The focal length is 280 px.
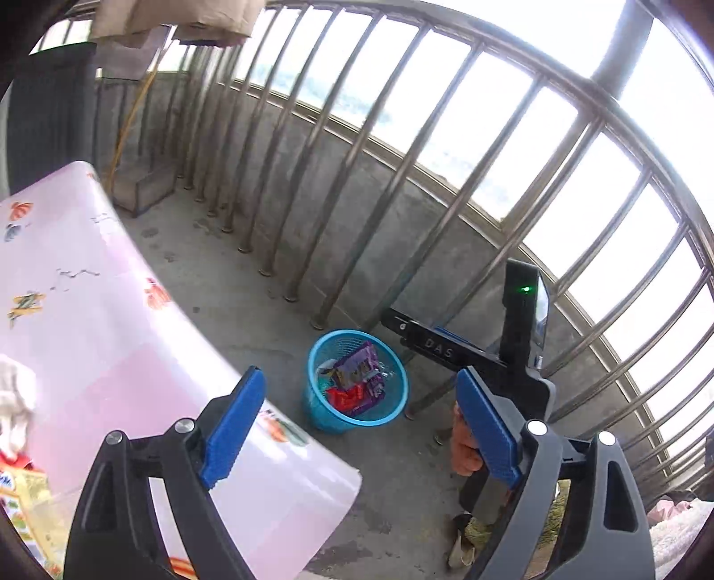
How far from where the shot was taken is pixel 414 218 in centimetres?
70.5

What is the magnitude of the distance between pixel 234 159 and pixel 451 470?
1.38m

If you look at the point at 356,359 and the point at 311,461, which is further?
the point at 356,359

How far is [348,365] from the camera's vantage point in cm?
69.5

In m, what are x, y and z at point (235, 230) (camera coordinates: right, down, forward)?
(-0.508, -0.297, 1.046)

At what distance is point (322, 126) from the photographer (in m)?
0.62

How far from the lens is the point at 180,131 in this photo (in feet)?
3.39

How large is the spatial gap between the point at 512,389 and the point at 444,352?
58 mm

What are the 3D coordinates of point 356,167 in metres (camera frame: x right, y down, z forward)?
(0.001, -0.391, 0.731)

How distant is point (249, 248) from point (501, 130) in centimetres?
93.8

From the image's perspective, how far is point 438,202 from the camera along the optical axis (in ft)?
2.15

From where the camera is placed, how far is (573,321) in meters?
0.57

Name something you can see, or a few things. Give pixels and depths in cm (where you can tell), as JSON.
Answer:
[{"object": "pink patterned table", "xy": [89, 312]}, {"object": "purple wrapper", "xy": [354, 366], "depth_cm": 68.3}, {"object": "red wrapper", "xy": [346, 396], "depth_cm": 68.2}, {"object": "blue mesh trash basket", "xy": [322, 420]}]

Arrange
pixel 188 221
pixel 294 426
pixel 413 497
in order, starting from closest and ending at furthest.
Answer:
pixel 294 426
pixel 413 497
pixel 188 221

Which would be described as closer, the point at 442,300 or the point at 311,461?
the point at 311,461

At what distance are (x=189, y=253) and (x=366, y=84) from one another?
2.660 feet

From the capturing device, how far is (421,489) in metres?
0.66

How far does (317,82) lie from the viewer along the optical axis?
0.61 meters
